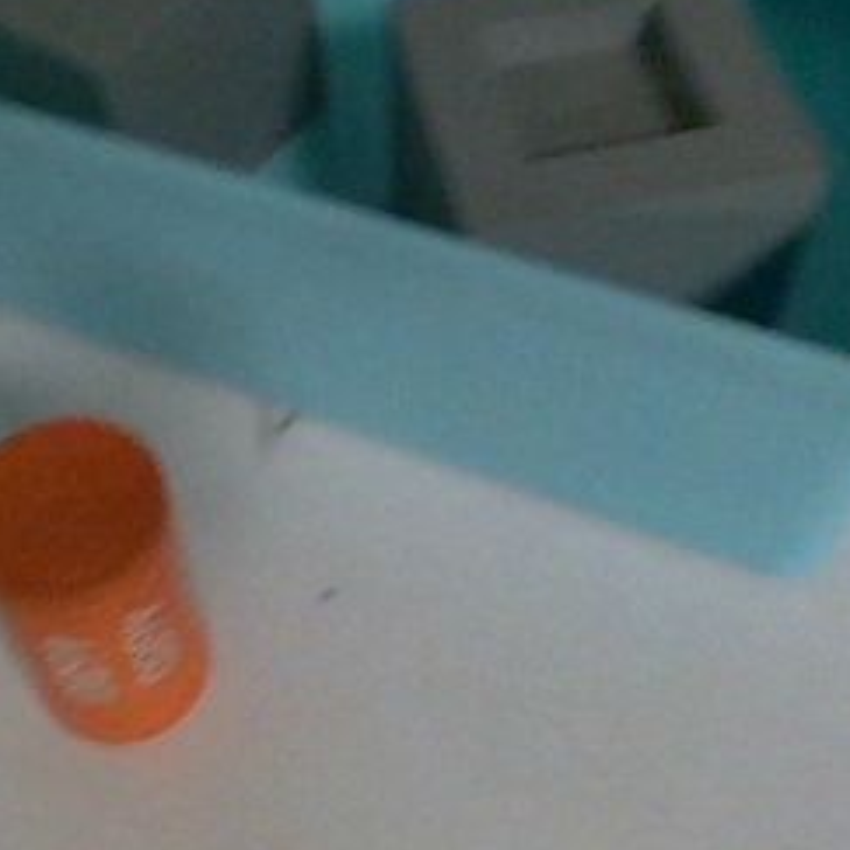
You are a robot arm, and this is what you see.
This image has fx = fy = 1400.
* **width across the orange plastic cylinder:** 40 millimeters
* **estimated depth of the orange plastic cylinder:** 297 millimeters
